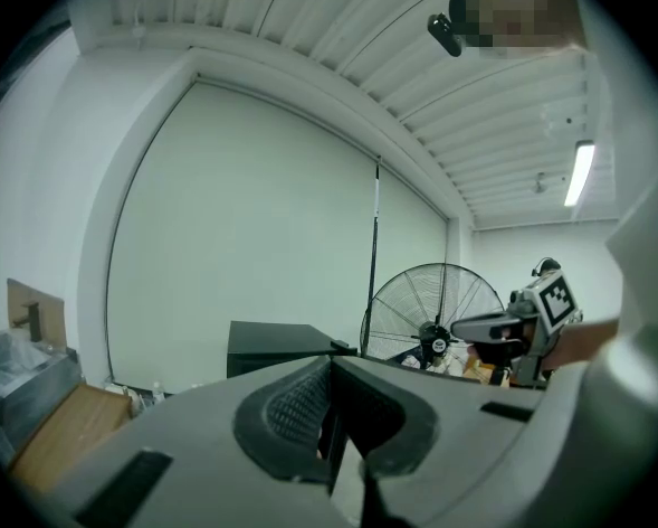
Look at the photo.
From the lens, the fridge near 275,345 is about 47cm away.
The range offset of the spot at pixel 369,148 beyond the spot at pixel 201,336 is 76cm.
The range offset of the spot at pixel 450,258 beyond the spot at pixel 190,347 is 167cm.
